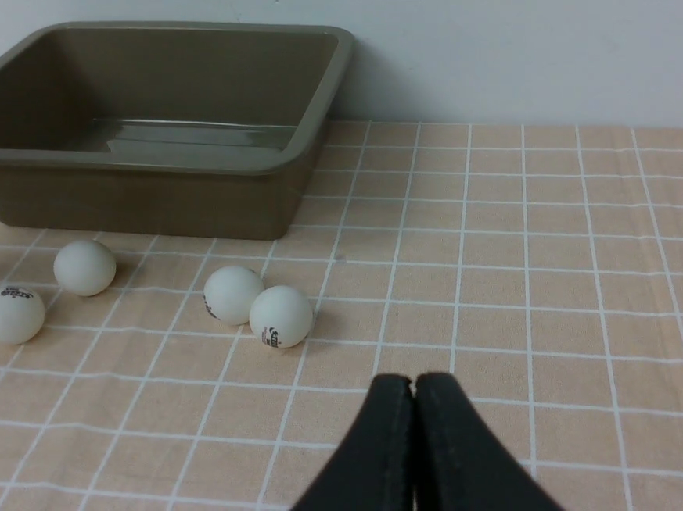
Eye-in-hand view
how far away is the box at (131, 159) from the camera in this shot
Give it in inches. 19.2 in.
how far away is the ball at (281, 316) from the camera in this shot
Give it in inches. 17.4 in.
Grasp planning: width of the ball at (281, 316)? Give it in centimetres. 4.0 cm.
